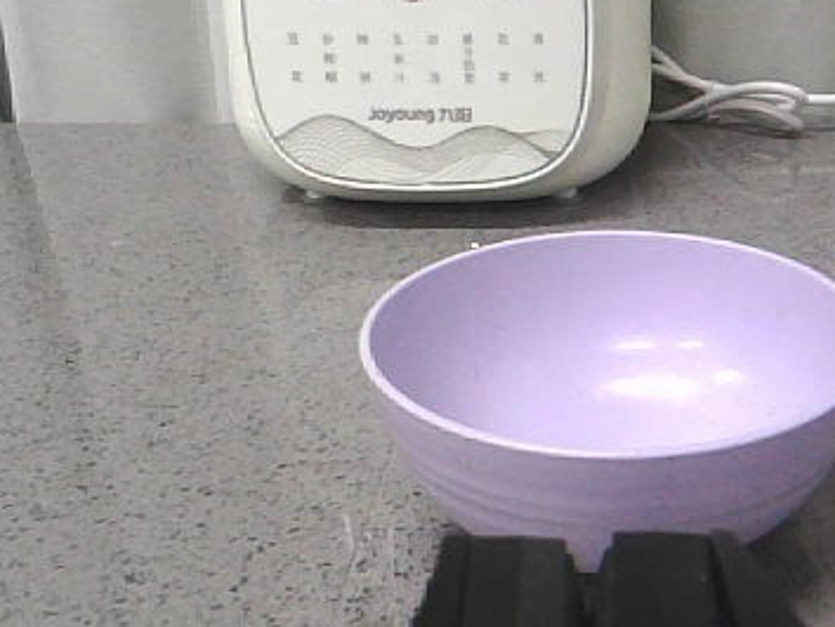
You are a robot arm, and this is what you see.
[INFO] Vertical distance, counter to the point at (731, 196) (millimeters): 0
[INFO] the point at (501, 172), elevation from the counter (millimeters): 30
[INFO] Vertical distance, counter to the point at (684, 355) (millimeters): 30
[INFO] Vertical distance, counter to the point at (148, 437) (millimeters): 0
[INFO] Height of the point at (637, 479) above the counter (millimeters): 53
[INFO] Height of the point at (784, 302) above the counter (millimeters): 50
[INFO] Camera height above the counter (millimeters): 186
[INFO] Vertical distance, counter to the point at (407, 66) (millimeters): 76
